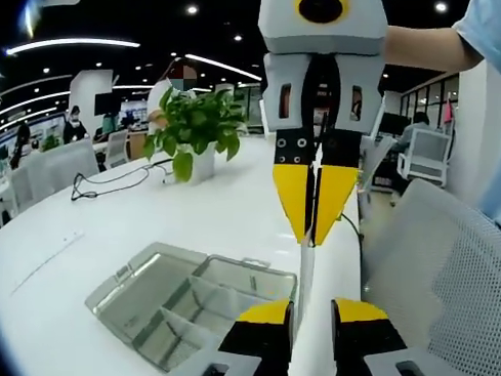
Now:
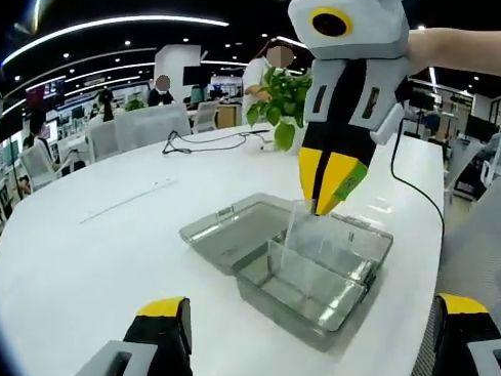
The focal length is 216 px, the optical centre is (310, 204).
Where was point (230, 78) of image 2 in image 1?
[141, 102]
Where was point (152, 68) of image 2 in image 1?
[67, 97]
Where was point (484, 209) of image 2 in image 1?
[401, 217]
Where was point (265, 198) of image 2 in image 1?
[162, 247]
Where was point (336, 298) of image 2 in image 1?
hidden
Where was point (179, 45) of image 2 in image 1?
[93, 70]
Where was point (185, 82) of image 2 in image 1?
[97, 112]
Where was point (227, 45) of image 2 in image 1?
[138, 67]
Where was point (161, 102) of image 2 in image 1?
[75, 136]
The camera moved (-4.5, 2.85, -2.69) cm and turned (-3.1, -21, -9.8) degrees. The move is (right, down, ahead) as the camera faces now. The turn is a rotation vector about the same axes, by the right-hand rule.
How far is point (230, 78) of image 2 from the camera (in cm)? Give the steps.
Same point in image 1: (141, 102)
Lens distortion: too large to triangulate
Estimated depth ≈ 459.1 cm
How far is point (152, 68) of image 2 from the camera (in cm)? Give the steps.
Same point in image 1: (67, 97)
Lens distortion: too large to triangulate
Estimated depth ≈ 362.2 cm
